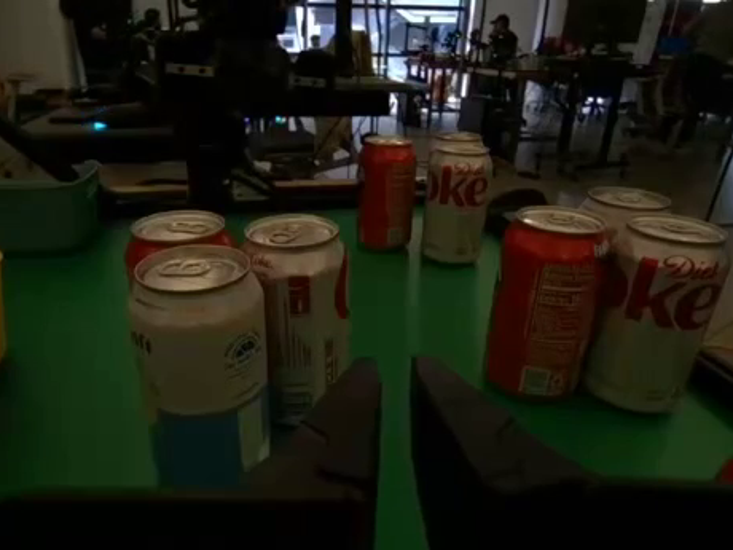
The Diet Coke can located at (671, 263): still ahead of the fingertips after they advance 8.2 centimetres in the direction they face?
yes
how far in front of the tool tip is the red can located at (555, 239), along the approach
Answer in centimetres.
20.8 centimetres
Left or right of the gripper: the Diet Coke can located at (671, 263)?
right
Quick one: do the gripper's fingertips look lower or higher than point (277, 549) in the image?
higher
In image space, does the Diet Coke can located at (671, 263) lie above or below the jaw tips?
above
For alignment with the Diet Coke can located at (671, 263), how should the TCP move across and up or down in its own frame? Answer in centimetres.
19.3 centimetres to the right, then 3.6 centimetres down
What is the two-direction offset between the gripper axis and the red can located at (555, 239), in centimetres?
12.8 centimetres to the right, then 2.6 centimetres down
